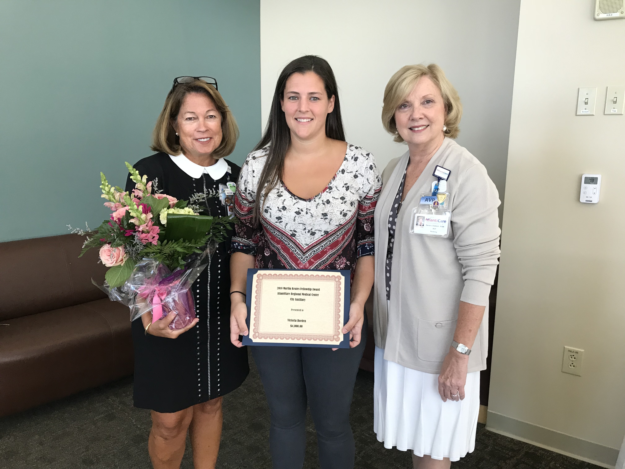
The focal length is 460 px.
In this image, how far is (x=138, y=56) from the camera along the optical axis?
3449 millimetres

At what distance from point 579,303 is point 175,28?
3.39m

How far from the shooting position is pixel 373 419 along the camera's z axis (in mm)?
2631

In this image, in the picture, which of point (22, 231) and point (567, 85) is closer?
point (567, 85)

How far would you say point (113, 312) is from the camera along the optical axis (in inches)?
121

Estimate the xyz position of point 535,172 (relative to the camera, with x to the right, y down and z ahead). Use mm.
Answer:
(1082, -301, 2229)

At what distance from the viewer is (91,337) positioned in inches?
110

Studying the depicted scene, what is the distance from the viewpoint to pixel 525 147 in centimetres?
224

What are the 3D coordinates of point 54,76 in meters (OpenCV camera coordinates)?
(-1.72, -1.05, 3.08)

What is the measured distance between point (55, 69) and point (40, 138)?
47cm

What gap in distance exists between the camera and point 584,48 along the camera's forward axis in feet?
6.71

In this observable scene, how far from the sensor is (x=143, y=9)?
3438mm

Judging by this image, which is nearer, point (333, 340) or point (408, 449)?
point (333, 340)

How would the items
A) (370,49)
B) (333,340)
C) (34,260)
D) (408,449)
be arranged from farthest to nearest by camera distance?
(370,49) > (34,260) > (408,449) > (333,340)

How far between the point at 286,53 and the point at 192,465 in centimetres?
342

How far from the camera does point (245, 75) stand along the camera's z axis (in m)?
4.25

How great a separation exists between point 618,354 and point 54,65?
12.1ft

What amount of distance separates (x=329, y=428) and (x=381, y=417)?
239 mm

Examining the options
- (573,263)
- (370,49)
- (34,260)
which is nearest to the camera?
(573,263)

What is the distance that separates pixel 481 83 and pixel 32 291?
3275 mm

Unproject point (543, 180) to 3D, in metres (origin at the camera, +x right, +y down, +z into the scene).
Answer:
(1.11, -0.26, 2.21)

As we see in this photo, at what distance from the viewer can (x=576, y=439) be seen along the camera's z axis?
2318 millimetres

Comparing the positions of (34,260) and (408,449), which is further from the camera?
(34,260)
